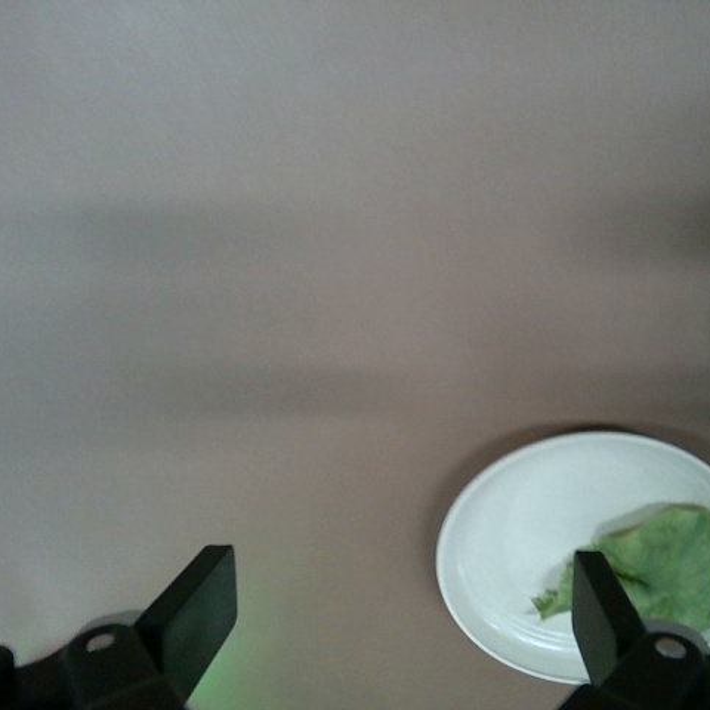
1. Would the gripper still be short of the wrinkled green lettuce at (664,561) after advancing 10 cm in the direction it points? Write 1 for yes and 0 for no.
1
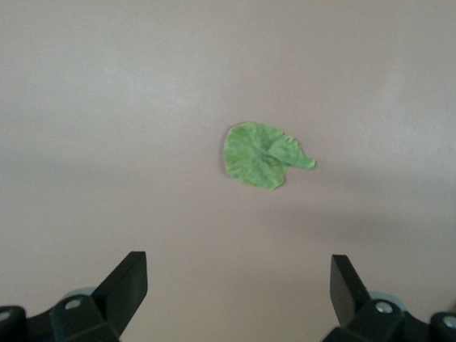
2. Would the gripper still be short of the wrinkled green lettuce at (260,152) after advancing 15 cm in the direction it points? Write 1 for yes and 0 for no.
1
